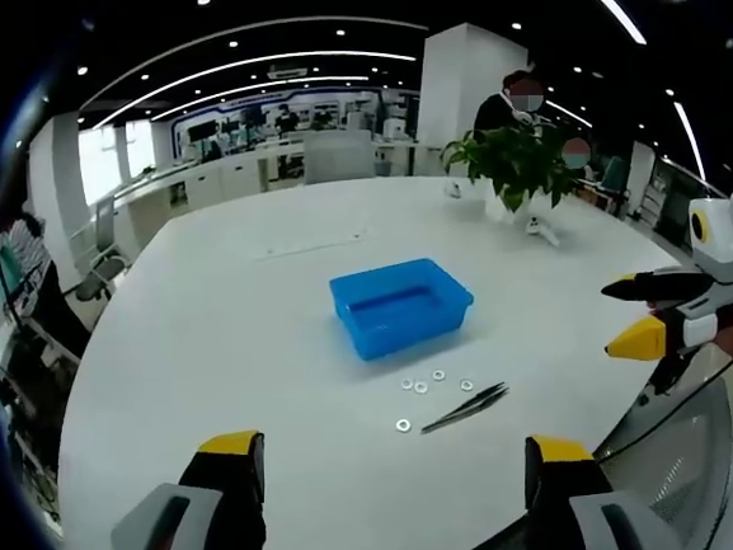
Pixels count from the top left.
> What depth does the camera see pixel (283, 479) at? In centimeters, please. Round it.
Roughly 19 cm
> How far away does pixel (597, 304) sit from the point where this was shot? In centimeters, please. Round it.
Roughly 40 cm
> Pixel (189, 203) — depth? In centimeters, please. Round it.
Roughly 204 cm
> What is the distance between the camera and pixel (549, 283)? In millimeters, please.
Roughly 453 mm
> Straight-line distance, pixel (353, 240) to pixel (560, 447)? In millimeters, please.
Roughly 553 mm
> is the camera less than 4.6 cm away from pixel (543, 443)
No
